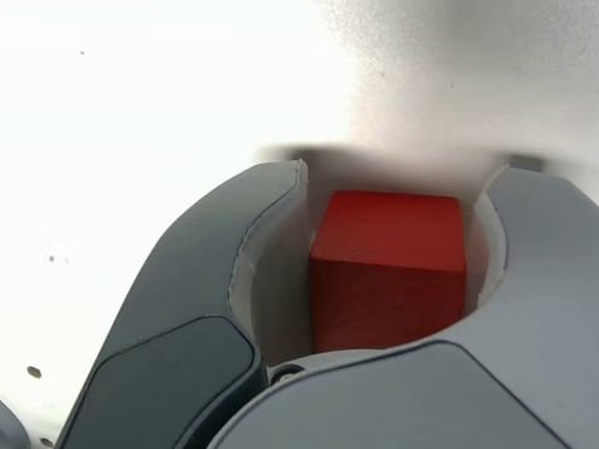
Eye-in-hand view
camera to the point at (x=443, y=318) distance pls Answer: 11.9 cm
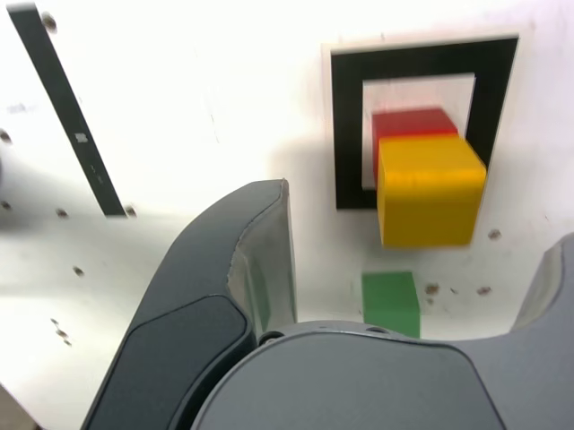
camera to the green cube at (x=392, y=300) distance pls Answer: 26.1 cm
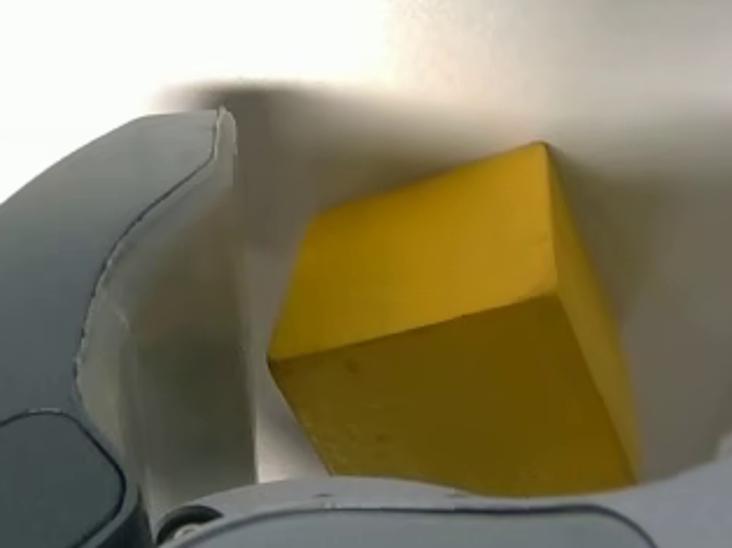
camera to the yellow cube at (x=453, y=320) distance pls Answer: 11.8 cm
